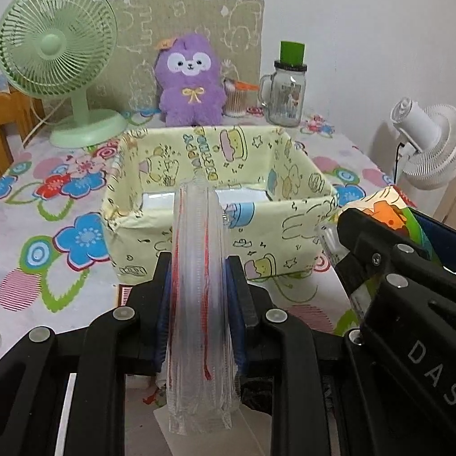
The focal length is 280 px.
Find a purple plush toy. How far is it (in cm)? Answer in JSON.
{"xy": [191, 78], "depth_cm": 52.5}
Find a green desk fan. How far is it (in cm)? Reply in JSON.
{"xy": [58, 55], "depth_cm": 36.2}
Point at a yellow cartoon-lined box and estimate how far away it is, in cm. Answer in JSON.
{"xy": [289, 240], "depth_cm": 22.6}
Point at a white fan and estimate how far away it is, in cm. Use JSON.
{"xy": [432, 145], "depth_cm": 57.9}
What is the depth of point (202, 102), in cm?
53.4
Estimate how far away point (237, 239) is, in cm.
21.8
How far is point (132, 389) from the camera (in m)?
0.173
